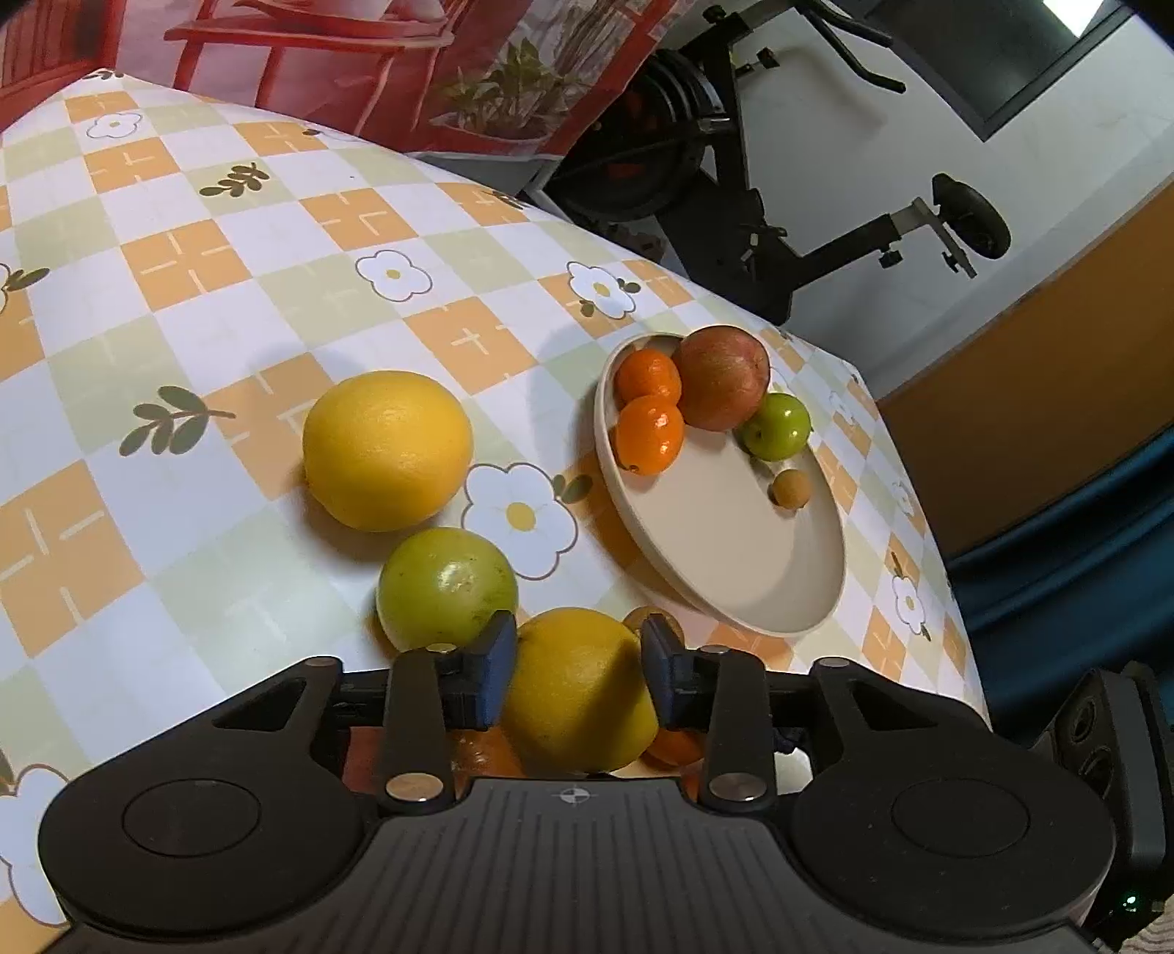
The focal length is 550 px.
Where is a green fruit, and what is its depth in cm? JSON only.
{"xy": [444, 587], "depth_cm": 15.9}
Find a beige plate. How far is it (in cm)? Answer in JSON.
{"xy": [734, 557], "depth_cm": 29.9}
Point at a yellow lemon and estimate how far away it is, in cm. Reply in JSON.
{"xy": [579, 696], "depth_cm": 14.7}
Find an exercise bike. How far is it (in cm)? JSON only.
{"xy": [742, 169], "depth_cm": 102.0}
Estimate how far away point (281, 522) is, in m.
0.178
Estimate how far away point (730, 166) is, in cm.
103.7
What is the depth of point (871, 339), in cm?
128.0
